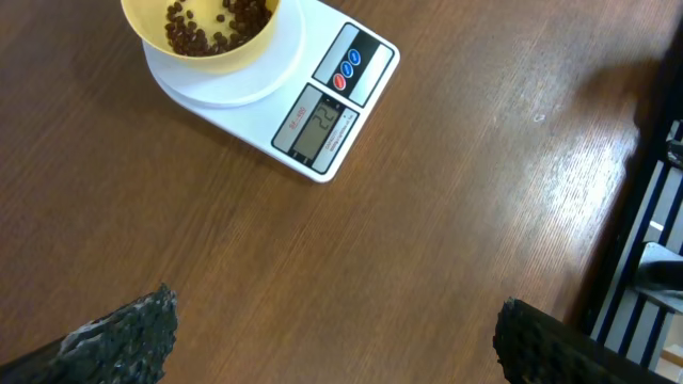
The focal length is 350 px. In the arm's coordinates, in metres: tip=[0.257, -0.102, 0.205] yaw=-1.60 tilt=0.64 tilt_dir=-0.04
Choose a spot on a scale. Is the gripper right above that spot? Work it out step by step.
Scale: pixel (295, 102)
Spot straight below the gripper: (336, 276)
Offset right in the image ≈ -0.040 m
Offset up in the image ≈ 0.153 m
Image right, in the arm's axes = (cos(yaw), sin(yaw)) = (cos(-1.60), sin(-1.60)) = (-0.029, -1.000)
Image up, in the arm's axes = (-sin(yaw), cos(yaw)) = (1.000, -0.029)
Move = offset right × image right + offset up × image up = -0.040 × (-0.029, -1.000) + 0.153 × (1.000, -0.029) = (0.154, 0.036) m
Target = tip + move = (0.257, -0.102) + (0.154, 0.036) = (0.411, -0.066) m
Distance to move = √(0.154² + 0.036²) = 0.158 m
Lined up (within 0.02 m)? 0.158 ≥ 0.02, so no
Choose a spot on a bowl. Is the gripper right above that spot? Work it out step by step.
Bowl: pixel (207, 64)
Spot straight below the gripper: (336, 276)
Offset right in the image ≈ -0.101 m
Offset up in the image ≈ 0.158 m
Image right, in the arm's axes = (cos(yaw), sin(yaw)) = (cos(-1.60), sin(-1.60)) = (-0.029, -1.000)
Image up, in the arm's axes = (-sin(yaw), cos(yaw)) = (1.000, -0.029)
Move = offset right × image right + offset up × image up = -0.101 × (-0.029, -1.000) + 0.158 × (1.000, -0.029) = (0.161, 0.096) m
Target = tip + move = (0.257, -0.102) + (0.161, 0.096) = (0.418, -0.006) m
Distance to move = √(0.161² + 0.096²) = 0.187 m
Lined up (within 0.02 m)? 0.187 ≥ 0.02, so no
